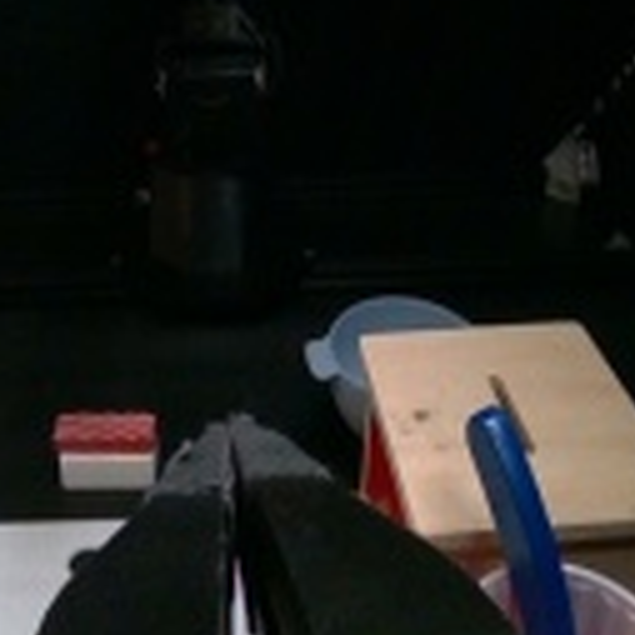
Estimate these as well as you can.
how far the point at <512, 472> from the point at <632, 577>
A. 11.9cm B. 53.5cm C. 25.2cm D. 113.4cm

A

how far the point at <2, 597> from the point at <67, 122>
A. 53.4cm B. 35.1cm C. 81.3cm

A

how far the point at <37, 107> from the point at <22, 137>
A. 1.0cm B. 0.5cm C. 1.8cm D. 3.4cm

D

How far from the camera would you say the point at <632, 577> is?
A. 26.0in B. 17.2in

B

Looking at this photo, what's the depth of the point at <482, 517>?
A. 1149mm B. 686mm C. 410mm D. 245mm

C

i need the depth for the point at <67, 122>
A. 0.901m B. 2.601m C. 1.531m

A

